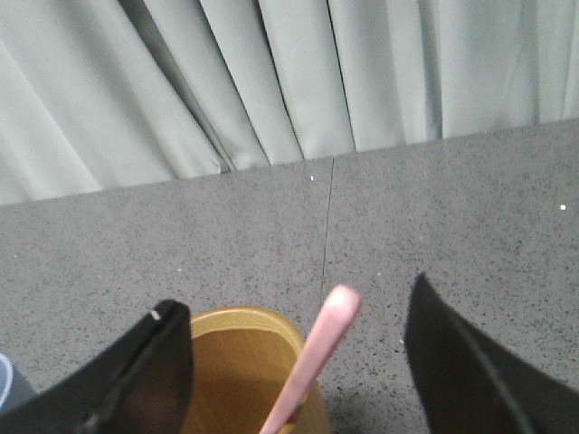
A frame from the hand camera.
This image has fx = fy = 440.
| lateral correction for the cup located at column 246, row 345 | left |
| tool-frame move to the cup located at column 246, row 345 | 23 millimetres left, 69 millimetres down, 82 millimetres forward |
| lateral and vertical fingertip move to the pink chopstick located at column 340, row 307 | 9 millimetres right, 13 millimetres up |
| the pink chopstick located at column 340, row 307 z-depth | 102 millimetres |
